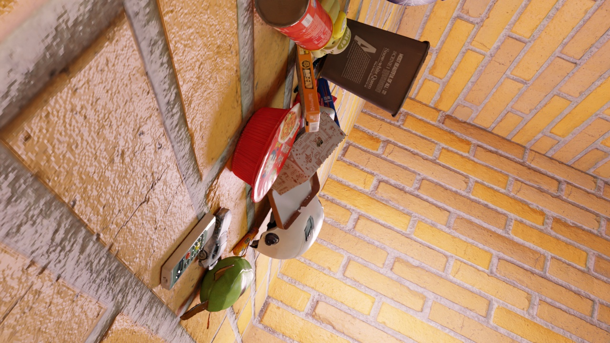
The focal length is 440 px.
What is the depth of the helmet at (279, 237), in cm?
126.4
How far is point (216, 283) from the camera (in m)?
0.917
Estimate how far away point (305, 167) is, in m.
0.958
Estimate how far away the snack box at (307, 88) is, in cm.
81.0
